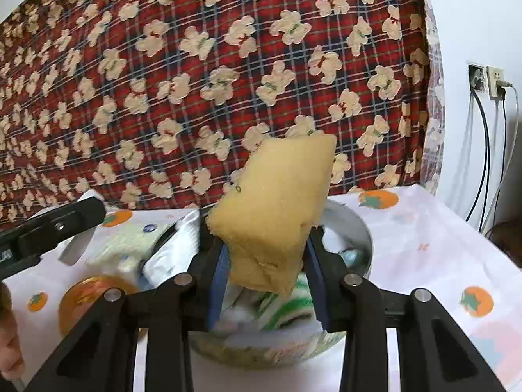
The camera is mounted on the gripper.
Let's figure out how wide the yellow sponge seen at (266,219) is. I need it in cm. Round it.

4 centimeters

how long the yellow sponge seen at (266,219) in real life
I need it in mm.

83 millimeters

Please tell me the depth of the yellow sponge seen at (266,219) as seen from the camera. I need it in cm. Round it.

10 centimeters

